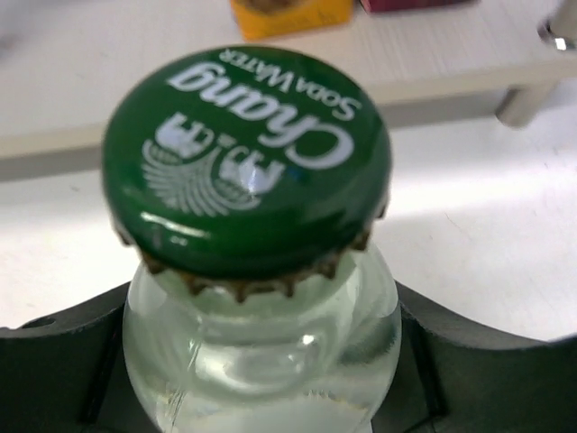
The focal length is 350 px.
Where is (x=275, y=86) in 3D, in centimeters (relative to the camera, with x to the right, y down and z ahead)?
(-0.2, -2.5, 6.6)

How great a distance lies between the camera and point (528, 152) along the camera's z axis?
24.0cm

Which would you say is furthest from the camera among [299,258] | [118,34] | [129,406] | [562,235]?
[118,34]

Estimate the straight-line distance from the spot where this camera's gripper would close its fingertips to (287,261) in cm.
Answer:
9.5

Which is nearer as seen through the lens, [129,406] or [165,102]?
[165,102]

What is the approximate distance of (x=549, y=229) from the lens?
0.214 meters

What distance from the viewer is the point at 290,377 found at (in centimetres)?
7.0

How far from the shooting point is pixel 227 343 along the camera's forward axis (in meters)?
0.070

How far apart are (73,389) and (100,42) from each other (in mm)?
246

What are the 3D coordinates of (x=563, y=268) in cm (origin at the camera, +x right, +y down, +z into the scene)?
(16.1, 2.9, 20.3)

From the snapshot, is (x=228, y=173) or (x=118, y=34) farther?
(x=118, y=34)

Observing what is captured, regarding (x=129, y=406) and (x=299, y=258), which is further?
(x=129, y=406)

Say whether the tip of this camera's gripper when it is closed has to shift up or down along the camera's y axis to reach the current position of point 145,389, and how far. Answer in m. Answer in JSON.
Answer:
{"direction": "down", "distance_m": 0.022}

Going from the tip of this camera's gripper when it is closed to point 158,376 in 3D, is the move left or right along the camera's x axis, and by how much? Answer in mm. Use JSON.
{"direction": "left", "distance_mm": 23}

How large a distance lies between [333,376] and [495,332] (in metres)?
0.035

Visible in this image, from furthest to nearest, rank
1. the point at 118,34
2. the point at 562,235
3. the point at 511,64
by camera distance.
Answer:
the point at 118,34 > the point at 562,235 > the point at 511,64

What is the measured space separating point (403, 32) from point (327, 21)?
0.152ft

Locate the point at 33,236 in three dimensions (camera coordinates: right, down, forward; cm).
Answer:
(-18.1, 1.3, 25.0)

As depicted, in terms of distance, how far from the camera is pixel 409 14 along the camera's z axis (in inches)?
8.50

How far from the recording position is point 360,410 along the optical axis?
80 mm

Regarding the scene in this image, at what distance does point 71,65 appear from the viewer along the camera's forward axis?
0.753 feet

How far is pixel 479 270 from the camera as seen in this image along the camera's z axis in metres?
0.207

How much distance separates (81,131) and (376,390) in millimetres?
206

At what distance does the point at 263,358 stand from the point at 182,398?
0.021m

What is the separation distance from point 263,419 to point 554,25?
239 mm

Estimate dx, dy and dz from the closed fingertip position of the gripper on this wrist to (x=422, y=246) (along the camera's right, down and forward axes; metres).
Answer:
(0.089, 0.000, 0.068)

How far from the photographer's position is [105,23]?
24.7 centimetres
